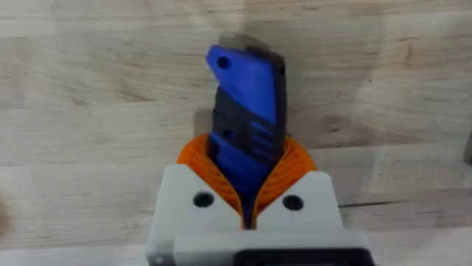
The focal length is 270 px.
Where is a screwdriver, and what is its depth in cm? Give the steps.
Pixel: (247, 88)
Endpoints: (209, 137), (285, 134)
Span in the image = √((285 − 209)² + (137 − 134)²) = 76 px
Real span ≈ 5.2 cm
Distance from the camera = focal length × real span ÷ span in the image = 270 × 5.2 ÷ 76 = 18.5 cm
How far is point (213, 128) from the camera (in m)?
0.18
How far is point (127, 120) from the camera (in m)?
0.20
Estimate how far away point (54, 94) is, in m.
0.19
